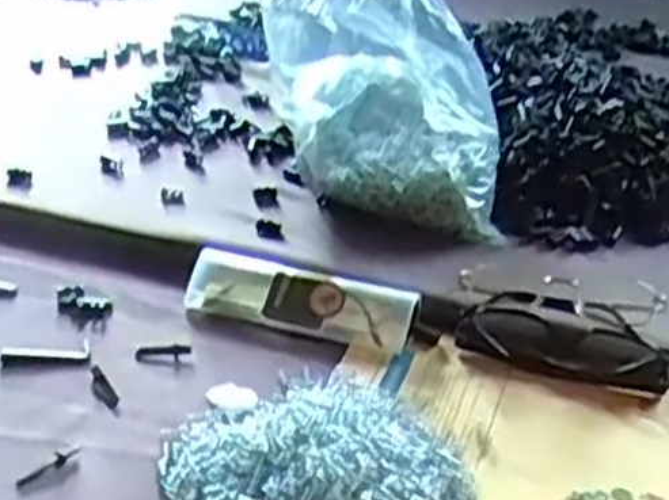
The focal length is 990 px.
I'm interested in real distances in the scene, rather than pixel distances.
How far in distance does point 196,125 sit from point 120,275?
22.7 centimetres

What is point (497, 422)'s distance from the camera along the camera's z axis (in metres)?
0.591

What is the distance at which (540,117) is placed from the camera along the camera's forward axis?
838 millimetres

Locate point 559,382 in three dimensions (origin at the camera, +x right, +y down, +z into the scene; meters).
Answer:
(0.143, 0.084, 0.627)

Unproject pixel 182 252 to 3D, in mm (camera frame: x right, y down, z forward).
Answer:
(-109, 2, 715)

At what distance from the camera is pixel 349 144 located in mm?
741

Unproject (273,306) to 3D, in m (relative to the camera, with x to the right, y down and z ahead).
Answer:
(-0.041, 0.038, 0.665)

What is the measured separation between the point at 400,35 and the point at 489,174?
133 mm

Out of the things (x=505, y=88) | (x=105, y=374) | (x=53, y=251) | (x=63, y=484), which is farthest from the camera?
(x=505, y=88)

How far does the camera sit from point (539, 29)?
1.128 m

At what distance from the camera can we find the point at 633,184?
762mm

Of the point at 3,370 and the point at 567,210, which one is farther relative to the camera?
the point at 567,210

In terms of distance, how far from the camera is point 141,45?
1064 millimetres

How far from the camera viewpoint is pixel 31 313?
67.3 cm

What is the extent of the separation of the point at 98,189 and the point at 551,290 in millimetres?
368

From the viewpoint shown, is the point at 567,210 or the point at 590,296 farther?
the point at 567,210

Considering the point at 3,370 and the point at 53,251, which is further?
the point at 53,251

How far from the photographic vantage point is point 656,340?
2.103 ft

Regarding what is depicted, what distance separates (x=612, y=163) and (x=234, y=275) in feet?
1.032

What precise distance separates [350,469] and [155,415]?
0.467 feet

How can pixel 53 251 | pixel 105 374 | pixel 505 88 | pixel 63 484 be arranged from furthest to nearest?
pixel 505 88 → pixel 53 251 → pixel 105 374 → pixel 63 484

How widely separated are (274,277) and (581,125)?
30.8 centimetres

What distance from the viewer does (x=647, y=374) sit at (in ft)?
2.006
